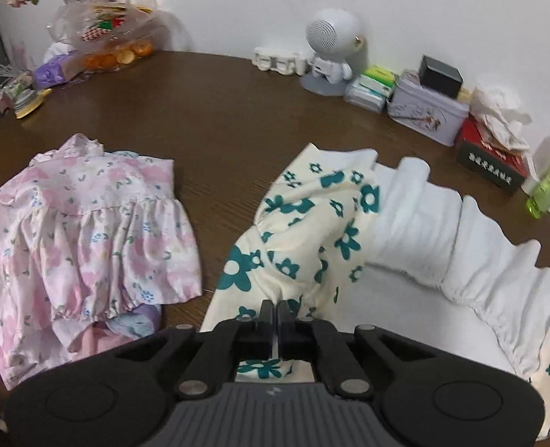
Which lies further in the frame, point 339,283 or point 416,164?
point 416,164

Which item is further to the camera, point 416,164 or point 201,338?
point 416,164

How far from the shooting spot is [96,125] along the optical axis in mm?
358

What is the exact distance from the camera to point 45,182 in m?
0.177

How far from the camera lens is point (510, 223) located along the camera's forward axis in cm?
25.1

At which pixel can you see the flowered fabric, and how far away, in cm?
(312, 225), 19.9 cm

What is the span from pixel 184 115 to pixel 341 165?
0.745 ft

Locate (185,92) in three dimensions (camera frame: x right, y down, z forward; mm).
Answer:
(-142, -210, 396)

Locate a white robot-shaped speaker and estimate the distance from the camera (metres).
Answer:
[330,47], 0.327 metres

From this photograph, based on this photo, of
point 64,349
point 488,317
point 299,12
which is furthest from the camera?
point 299,12

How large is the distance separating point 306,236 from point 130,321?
140 millimetres

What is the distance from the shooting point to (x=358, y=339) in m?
0.079

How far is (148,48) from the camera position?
50.8cm

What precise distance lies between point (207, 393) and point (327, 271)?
153mm

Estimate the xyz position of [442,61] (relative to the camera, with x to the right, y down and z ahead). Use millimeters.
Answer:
(237, -238, 300)

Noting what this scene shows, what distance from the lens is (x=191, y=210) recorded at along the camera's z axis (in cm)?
25.3

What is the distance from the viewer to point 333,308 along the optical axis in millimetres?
192

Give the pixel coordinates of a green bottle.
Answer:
(545,187)

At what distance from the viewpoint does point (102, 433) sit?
0.036 m

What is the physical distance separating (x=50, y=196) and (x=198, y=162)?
161mm
